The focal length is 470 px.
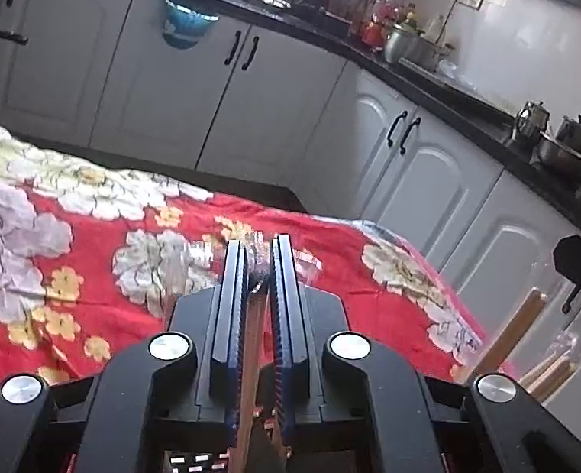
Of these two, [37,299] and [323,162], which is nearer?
[37,299]

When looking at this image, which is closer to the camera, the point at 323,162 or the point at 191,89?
the point at 191,89

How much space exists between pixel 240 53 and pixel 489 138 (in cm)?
86.4

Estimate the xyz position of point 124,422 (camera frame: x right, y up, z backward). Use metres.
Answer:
(-0.024, -0.030, -0.066)

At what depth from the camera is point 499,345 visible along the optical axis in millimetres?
208

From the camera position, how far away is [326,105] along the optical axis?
5.769 ft

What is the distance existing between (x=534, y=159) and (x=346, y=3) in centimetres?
127.7

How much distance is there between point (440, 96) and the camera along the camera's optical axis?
53.89 inches

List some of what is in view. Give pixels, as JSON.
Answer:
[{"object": "chopstick", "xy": [240, 431]}]

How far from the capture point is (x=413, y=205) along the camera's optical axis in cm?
136.7

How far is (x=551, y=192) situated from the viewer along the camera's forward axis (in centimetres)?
97.2

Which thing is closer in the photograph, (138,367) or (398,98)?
(138,367)

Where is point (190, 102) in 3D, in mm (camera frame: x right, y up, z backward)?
(-341, 452, -1535)

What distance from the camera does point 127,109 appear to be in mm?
1469

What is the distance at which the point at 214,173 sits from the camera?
5.799 ft

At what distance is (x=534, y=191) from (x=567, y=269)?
955mm

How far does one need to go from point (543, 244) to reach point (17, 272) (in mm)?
1041

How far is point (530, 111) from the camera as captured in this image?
1256mm
